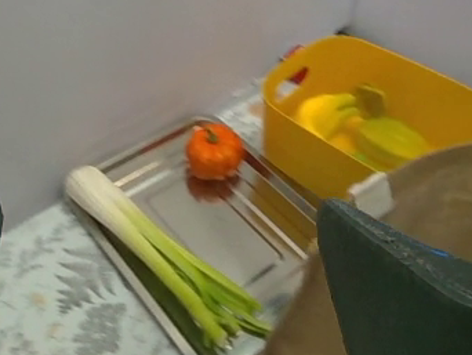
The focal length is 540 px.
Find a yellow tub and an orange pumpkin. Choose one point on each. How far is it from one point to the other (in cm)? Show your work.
Yellow tub: pixel (446, 111), depth ≈ 71.8 cm
Orange pumpkin: pixel (214, 151), depth ≈ 71.1 cm
Gap in the image plane ≈ 31.5 cm
Depth gap = 71.8 - 71.1 = 0.7 cm
Straight-line distance = √(gap in the image plane² + depth gap²) = √(31.5² + 0.7²) = 31.5 cm
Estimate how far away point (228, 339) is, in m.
0.580
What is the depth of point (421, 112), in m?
0.745
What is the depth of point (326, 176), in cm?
66.2
